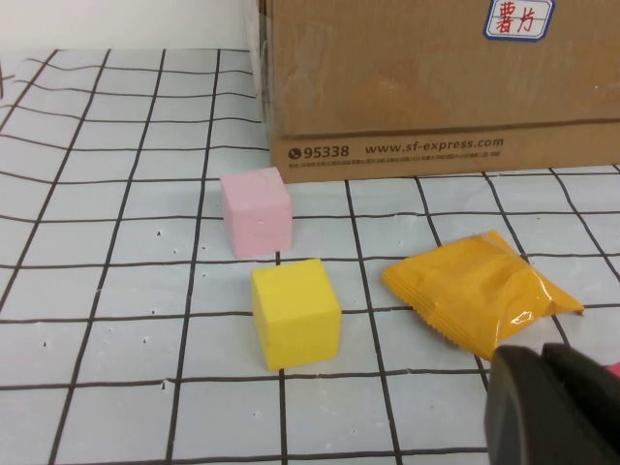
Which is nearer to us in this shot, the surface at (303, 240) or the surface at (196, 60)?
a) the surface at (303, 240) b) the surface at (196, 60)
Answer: a
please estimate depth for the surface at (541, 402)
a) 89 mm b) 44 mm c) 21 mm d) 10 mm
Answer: a
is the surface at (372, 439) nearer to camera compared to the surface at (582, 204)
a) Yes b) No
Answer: a
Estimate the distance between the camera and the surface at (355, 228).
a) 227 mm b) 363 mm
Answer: b
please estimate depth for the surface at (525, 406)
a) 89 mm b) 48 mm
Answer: a
